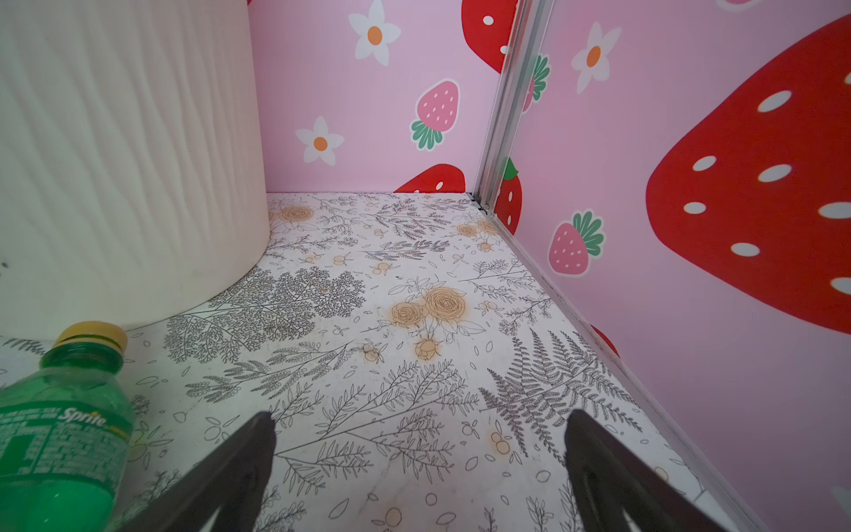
- Give me the fingertip distance to the yellow cap. Give it in cm.
- roughly 20.5 cm
- to point at the cream-white ribbed plastic bin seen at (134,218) how must the gripper move in left right and up down
Give it in cm.
- left 17.6 cm, up 2.5 cm
- Where along the depth axis is the green bottle, counting from the camera? Give it in cm.
- roughly 13.1 cm
- If I wanted my jaws lined up with the green bottle, how far would I slide sideways? Give it in cm.
- left 15.5 cm
